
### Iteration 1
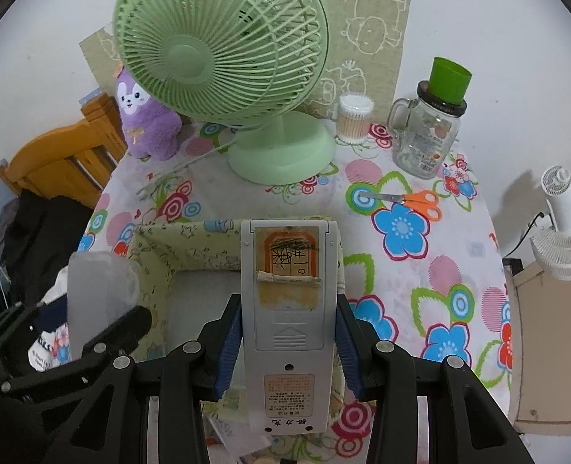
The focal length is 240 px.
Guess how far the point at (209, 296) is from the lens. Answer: 25.9 cm
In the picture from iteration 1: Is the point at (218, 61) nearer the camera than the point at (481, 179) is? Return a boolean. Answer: true
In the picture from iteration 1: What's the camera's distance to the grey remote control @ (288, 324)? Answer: 10.1 cm

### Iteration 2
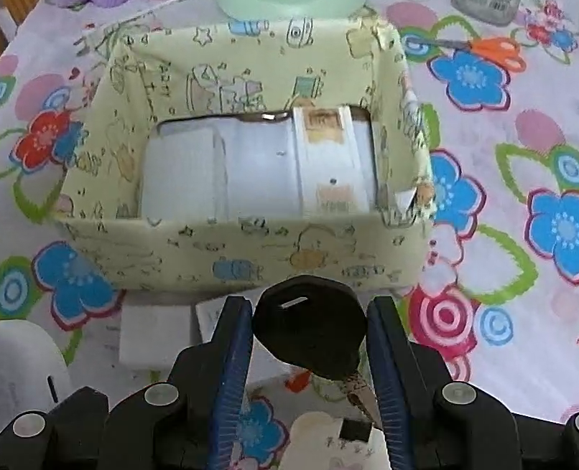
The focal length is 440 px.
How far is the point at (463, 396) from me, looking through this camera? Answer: 7.6 cm
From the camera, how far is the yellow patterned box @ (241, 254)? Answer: 22.3 cm
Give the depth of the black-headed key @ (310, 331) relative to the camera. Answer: 12.1 cm
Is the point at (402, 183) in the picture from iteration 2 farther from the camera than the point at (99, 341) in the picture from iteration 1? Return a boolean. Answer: true
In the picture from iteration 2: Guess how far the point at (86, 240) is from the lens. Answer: 21.8 cm
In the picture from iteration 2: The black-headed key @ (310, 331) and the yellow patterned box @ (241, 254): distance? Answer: 10.8 cm
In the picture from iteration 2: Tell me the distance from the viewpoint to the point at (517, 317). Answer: 27.4 cm
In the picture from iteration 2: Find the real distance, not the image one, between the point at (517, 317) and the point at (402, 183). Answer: 13.3 cm
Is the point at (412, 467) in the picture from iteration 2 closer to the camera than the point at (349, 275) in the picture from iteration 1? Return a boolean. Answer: true
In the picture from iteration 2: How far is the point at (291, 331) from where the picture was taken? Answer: 12.2 cm
